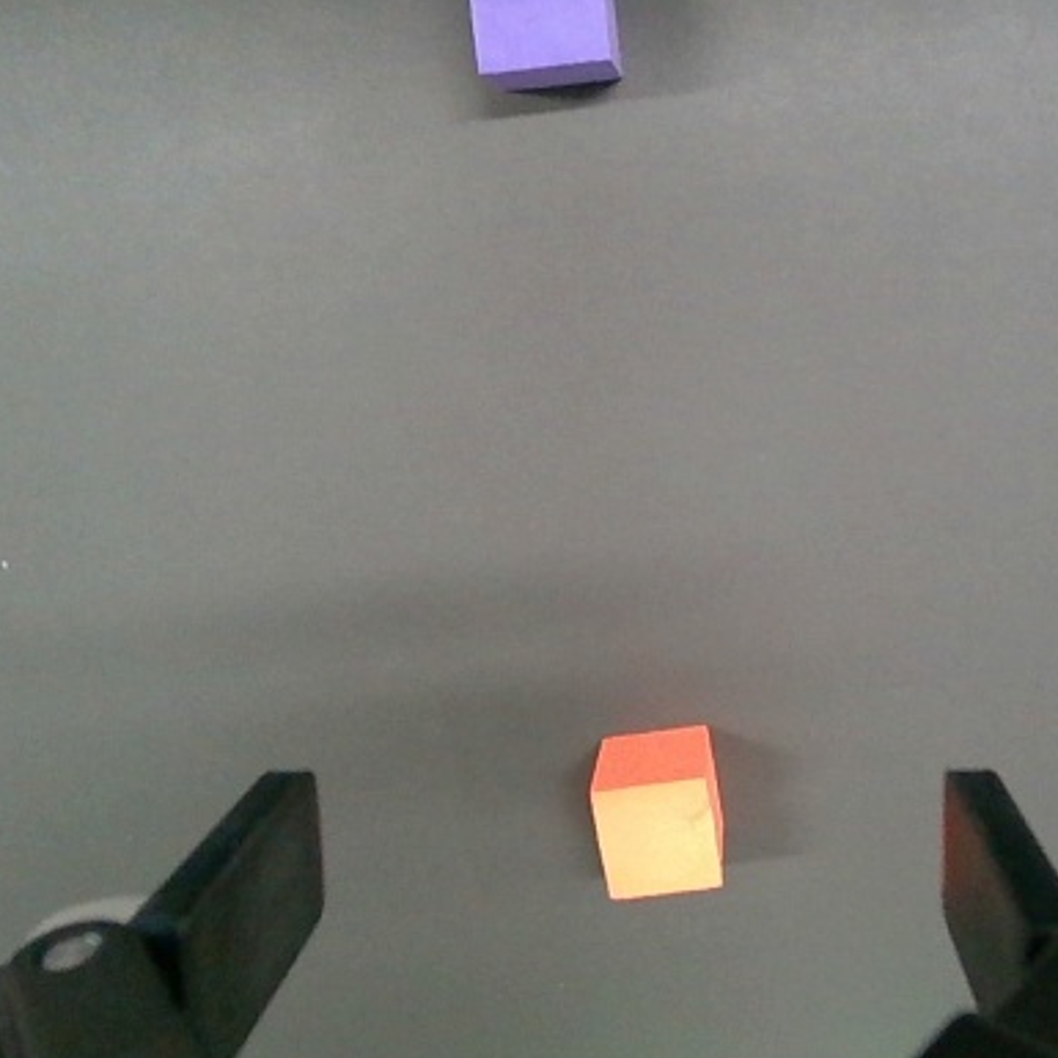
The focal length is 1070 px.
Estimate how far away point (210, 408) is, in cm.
57.9
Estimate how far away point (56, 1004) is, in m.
0.105
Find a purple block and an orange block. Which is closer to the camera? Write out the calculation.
Purple block: at (539, 1), depth ≈ 47.8 cm
Orange block: at (660, 814), depth ≈ 54.3 cm
Compare the depths: 47.8 < 54.3
Answer: purple block
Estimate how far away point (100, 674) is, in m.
0.611
